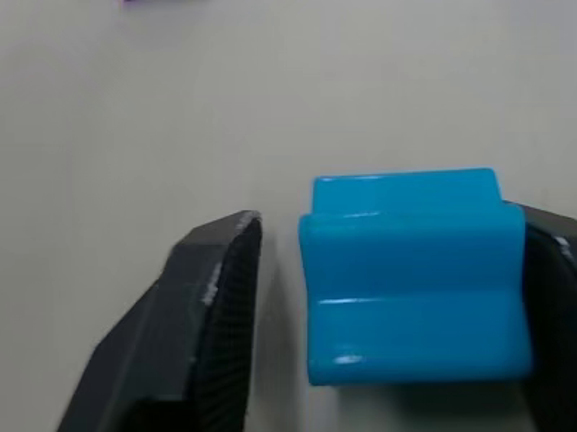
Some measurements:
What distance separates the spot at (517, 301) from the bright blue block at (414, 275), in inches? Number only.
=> 0.6
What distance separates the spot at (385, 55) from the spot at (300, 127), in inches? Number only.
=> 1.2
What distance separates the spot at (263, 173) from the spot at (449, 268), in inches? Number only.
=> 2.0
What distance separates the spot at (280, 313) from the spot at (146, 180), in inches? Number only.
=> 1.9
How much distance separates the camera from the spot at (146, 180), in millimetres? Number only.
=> 126
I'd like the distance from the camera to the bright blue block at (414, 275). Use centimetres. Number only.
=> 8.2
